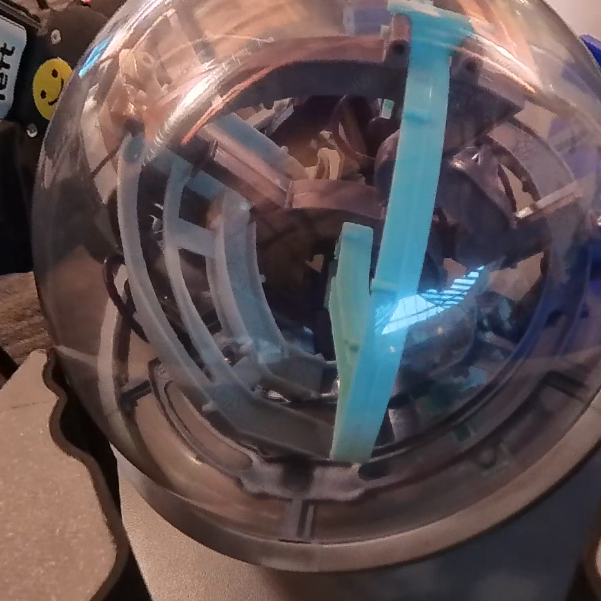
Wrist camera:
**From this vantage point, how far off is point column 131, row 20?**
About 12.3 cm

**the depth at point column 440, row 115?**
About 9.7 cm

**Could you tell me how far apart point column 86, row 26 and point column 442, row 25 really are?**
About 19.2 cm

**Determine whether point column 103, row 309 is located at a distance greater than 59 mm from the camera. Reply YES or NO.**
YES

